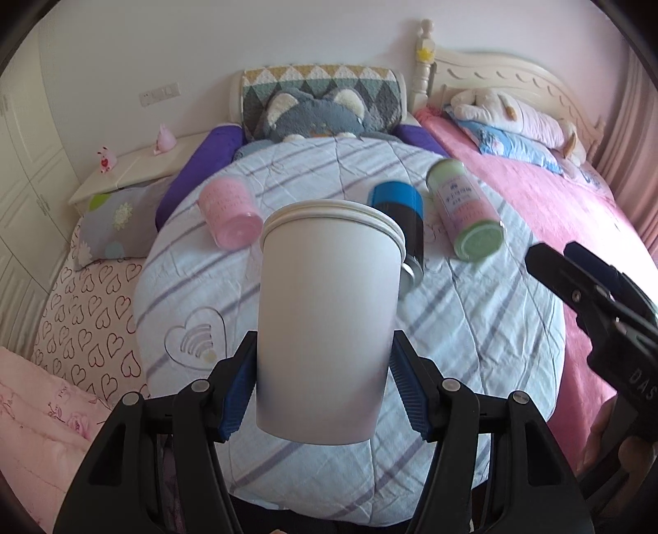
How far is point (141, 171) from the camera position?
0.90 meters

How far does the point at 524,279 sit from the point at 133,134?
1.73 m

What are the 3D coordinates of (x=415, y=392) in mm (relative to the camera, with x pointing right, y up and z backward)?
(33, -44, -79)

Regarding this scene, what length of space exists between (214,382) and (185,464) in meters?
0.04

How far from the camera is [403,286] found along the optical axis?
211 mm

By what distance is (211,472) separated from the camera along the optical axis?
4.2 centimetres

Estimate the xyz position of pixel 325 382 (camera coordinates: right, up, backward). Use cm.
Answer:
(0.1, -4.1, -8.7)

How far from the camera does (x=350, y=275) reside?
0.10 m

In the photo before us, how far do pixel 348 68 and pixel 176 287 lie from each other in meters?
1.09

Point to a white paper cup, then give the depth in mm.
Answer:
(325, 321), 92 mm

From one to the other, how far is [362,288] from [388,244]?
0.080 feet

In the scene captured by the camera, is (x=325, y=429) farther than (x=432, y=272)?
No

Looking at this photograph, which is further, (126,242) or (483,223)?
(126,242)

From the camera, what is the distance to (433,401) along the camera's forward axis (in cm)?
7.0

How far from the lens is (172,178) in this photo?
841 mm

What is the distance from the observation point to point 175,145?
1.02 metres

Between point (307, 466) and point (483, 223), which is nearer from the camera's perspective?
point (307, 466)

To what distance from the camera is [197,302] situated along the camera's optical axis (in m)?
0.22
